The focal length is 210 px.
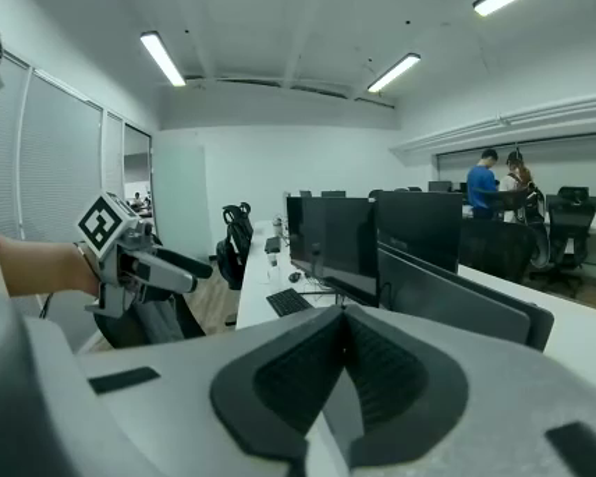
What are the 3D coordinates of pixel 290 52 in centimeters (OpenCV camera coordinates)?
(-25.3, -285.0, 252.9)

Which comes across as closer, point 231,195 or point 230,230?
point 230,230

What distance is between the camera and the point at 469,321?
0.381 metres

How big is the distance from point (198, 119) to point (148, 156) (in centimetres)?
115.5

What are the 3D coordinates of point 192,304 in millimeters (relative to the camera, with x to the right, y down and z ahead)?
(-1289, 821, 2528)

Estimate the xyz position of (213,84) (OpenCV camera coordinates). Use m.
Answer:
(-1.770, -2.860, 3.367)

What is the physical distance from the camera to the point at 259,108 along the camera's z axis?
369.2 centimetres

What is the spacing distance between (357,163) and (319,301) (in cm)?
390.5

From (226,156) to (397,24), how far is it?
358.6cm

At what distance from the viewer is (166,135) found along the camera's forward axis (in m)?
3.426

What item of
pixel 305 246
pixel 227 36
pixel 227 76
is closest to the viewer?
pixel 305 246

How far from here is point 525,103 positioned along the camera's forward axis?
1.388 meters

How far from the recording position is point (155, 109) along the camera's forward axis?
3.185 meters

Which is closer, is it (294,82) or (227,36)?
(227,36)

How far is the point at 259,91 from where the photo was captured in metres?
3.631

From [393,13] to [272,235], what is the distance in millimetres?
3195

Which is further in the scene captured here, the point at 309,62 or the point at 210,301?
the point at 309,62

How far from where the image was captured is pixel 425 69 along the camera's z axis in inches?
99.31

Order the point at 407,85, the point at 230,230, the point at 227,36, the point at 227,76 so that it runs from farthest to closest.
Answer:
the point at 227,76
the point at 407,85
the point at 227,36
the point at 230,230

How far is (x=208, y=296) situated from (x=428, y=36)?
15.482ft

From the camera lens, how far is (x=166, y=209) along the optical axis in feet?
11.942

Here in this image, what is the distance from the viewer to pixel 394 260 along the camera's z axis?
0.662 meters

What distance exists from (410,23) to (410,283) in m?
3.280
